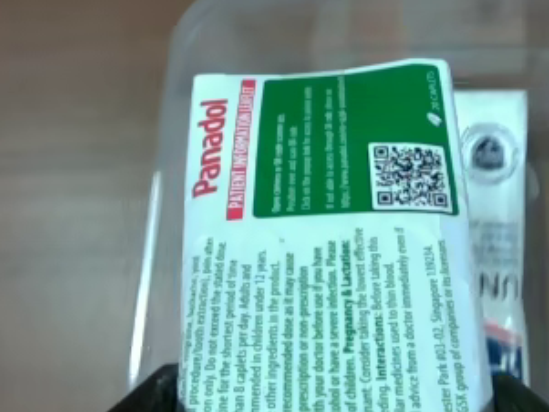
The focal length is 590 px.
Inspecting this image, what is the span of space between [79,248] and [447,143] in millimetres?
224

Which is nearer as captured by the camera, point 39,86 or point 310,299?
point 310,299

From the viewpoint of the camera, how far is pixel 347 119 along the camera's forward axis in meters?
0.10

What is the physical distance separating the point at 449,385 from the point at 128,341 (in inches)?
8.30

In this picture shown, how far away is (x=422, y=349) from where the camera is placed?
8.3 centimetres

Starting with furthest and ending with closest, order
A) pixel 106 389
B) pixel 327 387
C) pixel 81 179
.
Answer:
pixel 81 179 > pixel 106 389 > pixel 327 387

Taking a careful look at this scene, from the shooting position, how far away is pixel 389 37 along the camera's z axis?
0.19 meters

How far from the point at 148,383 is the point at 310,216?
0.111 feet

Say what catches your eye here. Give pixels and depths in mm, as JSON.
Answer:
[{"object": "Panadol box", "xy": [314, 216], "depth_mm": 94}, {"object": "white pack", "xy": [509, 223], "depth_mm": 198}]

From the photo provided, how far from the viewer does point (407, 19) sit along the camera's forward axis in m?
0.18

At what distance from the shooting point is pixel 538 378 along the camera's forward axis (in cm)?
21.9

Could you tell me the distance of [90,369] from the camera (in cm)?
27.1

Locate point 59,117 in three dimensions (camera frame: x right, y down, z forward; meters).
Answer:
(-0.105, -0.044, 0.305)

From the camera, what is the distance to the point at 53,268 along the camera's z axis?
28.7cm

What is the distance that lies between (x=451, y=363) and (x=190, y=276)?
41mm

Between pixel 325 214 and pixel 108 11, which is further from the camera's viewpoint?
pixel 108 11

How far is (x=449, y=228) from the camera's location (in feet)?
0.30

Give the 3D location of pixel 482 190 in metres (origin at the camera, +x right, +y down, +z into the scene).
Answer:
(0.073, -0.005, 0.201)
